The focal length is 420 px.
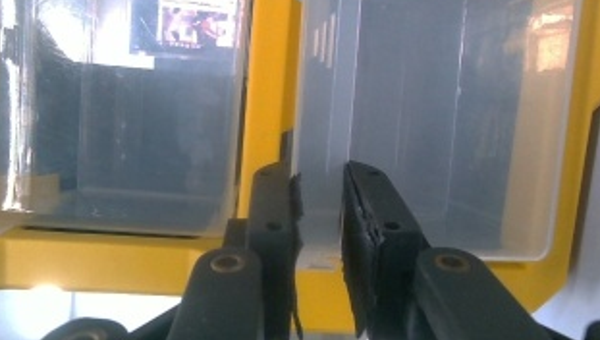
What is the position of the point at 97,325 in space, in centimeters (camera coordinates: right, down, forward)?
(-3.0, 2.3, 5.9)

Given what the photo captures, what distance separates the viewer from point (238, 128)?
12.4 centimetres

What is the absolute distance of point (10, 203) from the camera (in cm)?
12.4

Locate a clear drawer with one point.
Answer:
(408, 85)

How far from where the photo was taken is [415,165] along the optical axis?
14.2cm

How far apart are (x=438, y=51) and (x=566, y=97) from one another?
41 millimetres

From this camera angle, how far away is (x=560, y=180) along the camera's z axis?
0.437ft

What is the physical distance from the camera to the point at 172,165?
0.410 ft

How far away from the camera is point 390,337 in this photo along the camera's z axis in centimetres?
8.0

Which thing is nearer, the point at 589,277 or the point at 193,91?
the point at 193,91

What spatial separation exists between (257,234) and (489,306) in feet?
0.128

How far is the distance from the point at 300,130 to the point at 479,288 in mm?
57

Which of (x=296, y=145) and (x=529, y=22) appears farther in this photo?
(x=529, y=22)

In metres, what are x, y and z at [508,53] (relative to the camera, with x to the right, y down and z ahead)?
(0.065, -0.037, 0.134)

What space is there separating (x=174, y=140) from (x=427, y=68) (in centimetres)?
8.4

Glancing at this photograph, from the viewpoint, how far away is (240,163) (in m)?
0.121

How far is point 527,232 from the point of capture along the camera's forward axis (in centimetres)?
12.8

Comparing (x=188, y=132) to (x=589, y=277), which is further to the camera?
(x=589, y=277)
